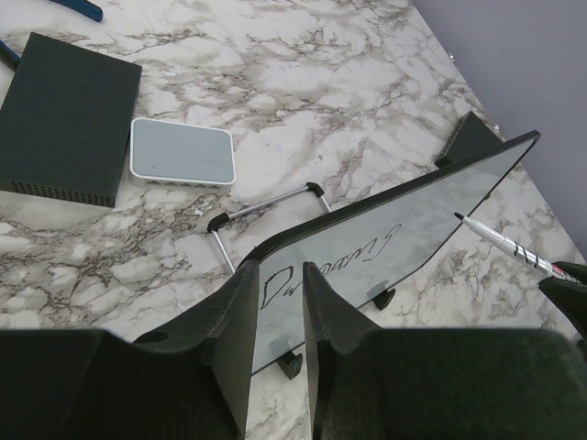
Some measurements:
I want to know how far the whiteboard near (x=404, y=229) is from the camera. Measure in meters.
0.26 meters
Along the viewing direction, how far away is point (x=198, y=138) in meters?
0.38 meters
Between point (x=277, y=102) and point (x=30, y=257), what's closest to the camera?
point (x=30, y=257)
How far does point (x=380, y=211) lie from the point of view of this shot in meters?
0.20 meters
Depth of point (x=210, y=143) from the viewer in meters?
0.38 meters
